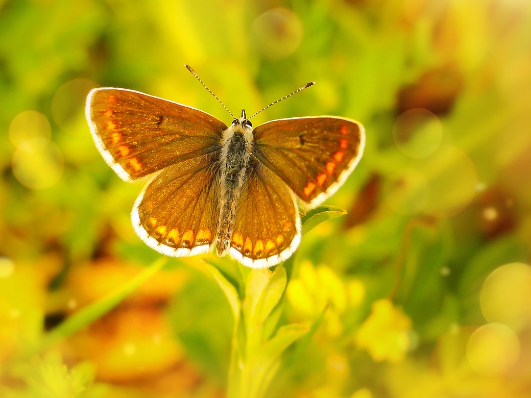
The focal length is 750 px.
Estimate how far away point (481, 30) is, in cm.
10.4
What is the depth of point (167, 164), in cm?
7.7
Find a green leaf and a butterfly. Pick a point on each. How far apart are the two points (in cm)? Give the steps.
Green leaf: pixel (99, 306), depth ≈ 9.0 cm
Butterfly: pixel (220, 173), depth ≈ 7.8 cm
Gap across the image ≈ 2.2 cm
Depth gap = 9.0 - 7.8 = 1.2 cm
Total distance = √(gap across the image² + depth gap²) = √(2.2² + 1.2²) = 2.5 cm
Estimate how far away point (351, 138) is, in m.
0.07
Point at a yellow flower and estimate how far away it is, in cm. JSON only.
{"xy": [323, 295], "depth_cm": 8.3}
